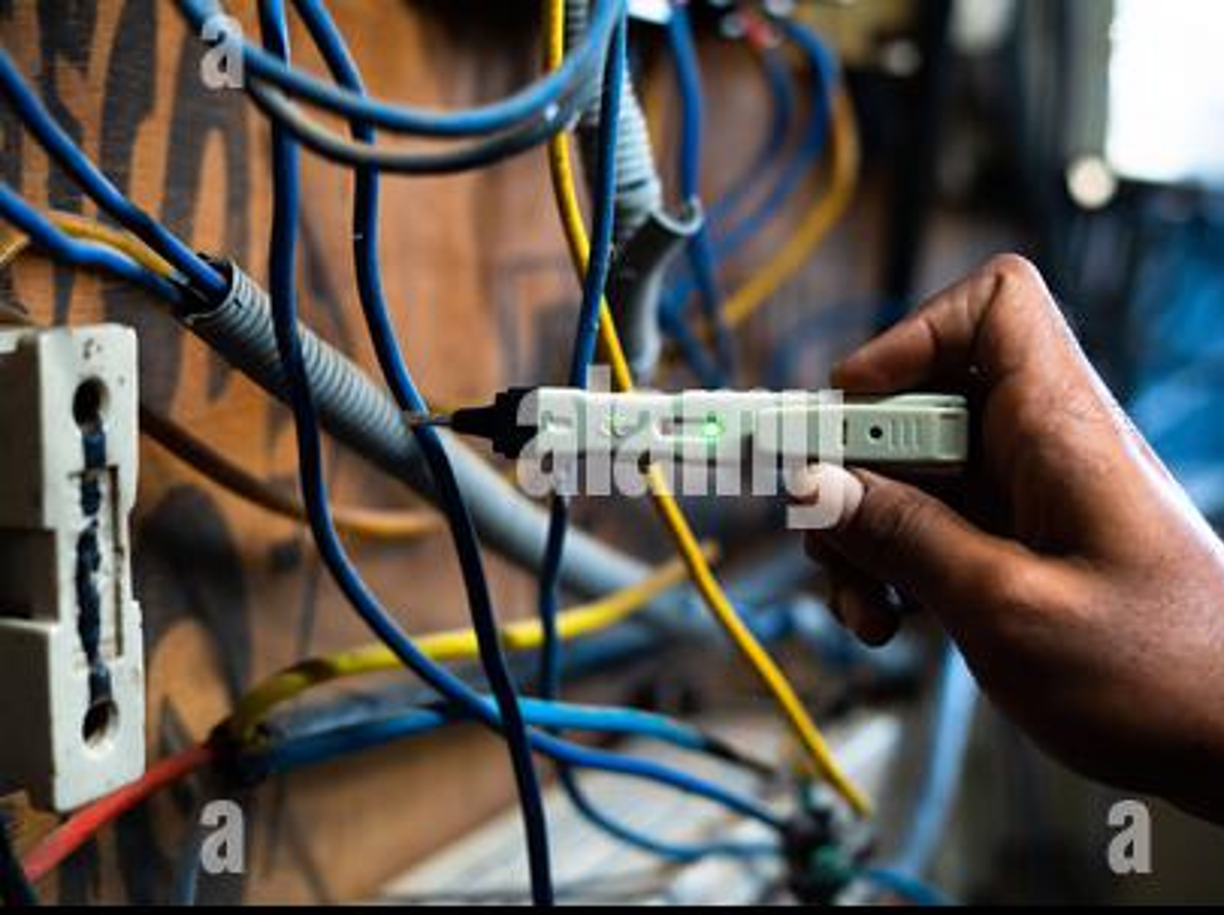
Hey, which is nearer the camera, the yellow wire at column 445, row 650 or the point at column 37, row 487? Reply in plain English.
I'd say the point at column 37, row 487.
Which is further off, the point at column 312, row 831 or the red wire at column 110, row 810? Reply in plain English.
The point at column 312, row 831, it's more distant.
Let me know whether the point at column 246, row 134 is farther from the camera than 120 cm.
No
Depth of the point at column 197, row 523 from the viewer (centimeters)? Reply in plain English.
The point at column 197, row 523 sits about 53.0 cm away.
